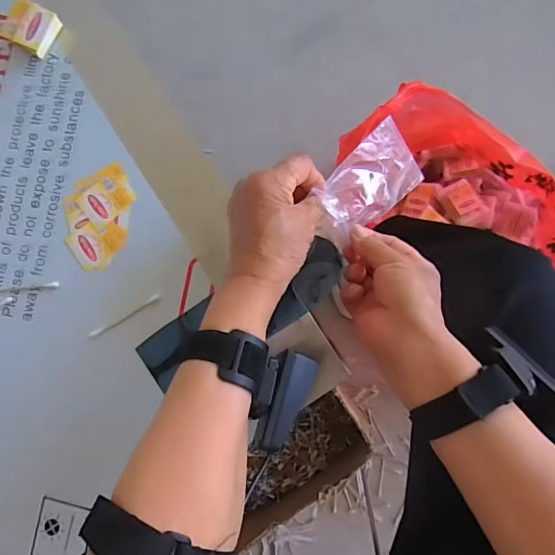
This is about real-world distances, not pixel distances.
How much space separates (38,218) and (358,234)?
299mm

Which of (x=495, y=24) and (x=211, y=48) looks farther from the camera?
(x=211, y=48)

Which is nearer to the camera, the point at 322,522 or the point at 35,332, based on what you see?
the point at 35,332

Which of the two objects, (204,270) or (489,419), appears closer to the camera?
(489,419)

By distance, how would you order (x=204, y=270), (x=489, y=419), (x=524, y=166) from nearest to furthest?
(x=489, y=419)
(x=204, y=270)
(x=524, y=166)

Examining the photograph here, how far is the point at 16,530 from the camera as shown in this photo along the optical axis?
399 millimetres

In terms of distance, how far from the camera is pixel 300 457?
0.757 metres

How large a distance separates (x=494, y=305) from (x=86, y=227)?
358 millimetres

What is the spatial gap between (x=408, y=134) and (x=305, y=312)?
41.3 centimetres

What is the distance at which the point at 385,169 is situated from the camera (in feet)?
1.260

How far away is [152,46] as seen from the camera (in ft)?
3.002

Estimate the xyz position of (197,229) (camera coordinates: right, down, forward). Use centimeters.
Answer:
(-7.2, -4.4, 40.5)

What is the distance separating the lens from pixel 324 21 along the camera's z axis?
947mm

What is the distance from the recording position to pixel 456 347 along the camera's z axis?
299mm

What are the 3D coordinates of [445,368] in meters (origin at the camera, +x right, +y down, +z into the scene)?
(0.108, 0.059, 0.288)

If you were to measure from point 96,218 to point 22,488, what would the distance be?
253 mm

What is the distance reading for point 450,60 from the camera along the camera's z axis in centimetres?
89.5

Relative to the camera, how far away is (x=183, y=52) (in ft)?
3.086

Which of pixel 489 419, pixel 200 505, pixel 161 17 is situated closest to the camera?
pixel 200 505

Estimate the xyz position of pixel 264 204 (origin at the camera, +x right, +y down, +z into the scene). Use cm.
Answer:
(-0.9, -5.2, 31.9)

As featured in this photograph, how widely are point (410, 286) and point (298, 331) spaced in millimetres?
106

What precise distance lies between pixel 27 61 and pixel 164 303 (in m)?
0.279

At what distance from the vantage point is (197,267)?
1.313ft
